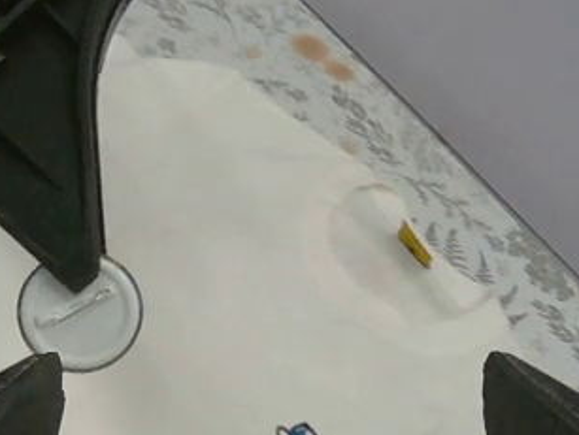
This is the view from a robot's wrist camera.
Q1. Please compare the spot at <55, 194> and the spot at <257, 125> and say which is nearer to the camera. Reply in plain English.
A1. Looking at the spot at <55, 194> and the spot at <257, 125>, what sits nearer the lens is the spot at <55, 194>.

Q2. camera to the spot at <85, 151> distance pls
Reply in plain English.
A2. The camera sees the spot at <85, 151> at a depth of 25.2 centimetres.

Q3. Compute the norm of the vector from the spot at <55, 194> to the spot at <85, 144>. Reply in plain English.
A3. In the real scene, the spot at <55, 194> and the spot at <85, 144> are separated by 2.0 centimetres, point to point.

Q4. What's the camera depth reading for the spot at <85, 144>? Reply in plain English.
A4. The z-distance from the camera to the spot at <85, 144> is 25.2 centimetres.

